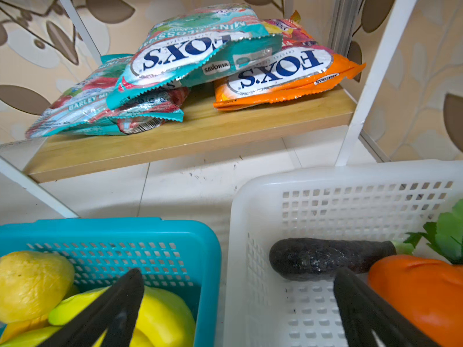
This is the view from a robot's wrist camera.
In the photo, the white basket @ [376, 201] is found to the right of the gripper.
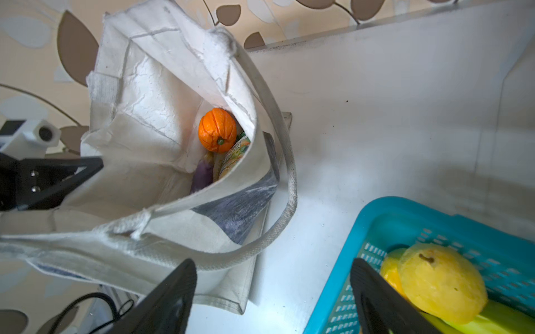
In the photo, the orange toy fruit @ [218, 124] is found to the left of the gripper.
